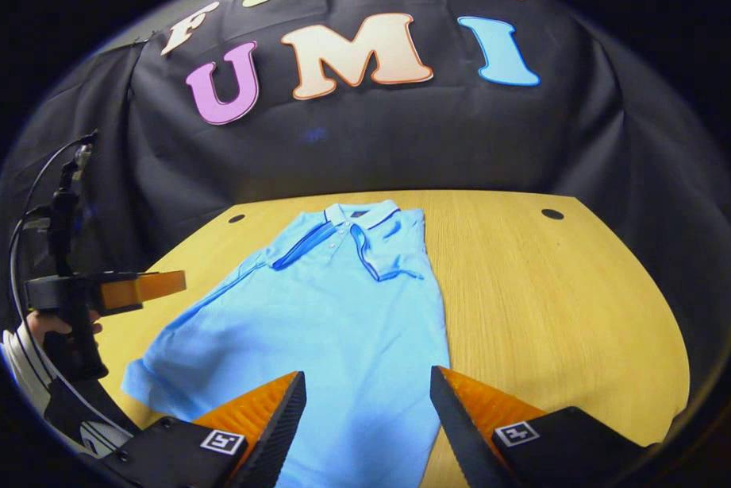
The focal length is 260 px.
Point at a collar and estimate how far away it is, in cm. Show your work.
Position in the image: (380, 210)
Edges: (326, 218), (392, 213)
Apparent size = sqrt((392 - 326)^2 + (218 - 213)^2) = 66 px
Actual size ≈ 14.3 cm
Distance from the camera = focal length * actual size / apparent size = 260 * 14.3 / 66 = 56.3 cm
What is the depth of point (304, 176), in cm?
65.8
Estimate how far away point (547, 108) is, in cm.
39.0
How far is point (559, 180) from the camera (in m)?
0.511
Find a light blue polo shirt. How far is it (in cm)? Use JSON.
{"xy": [323, 309], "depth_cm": 31.3}
